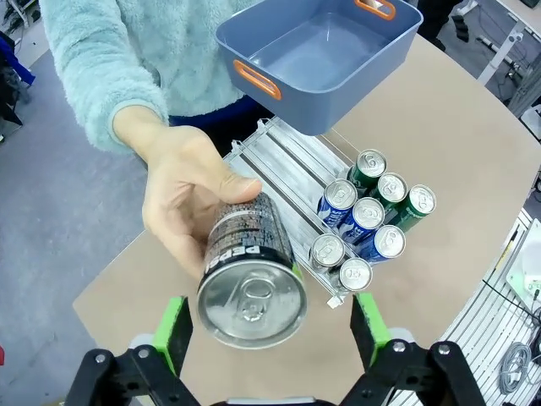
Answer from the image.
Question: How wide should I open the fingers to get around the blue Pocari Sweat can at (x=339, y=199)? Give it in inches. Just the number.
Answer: 1.9

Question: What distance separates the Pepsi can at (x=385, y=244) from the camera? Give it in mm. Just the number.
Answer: 439

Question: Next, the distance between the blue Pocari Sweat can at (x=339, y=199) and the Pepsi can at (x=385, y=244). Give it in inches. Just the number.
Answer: 4.0

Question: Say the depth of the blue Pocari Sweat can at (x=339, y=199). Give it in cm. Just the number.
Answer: 46.7

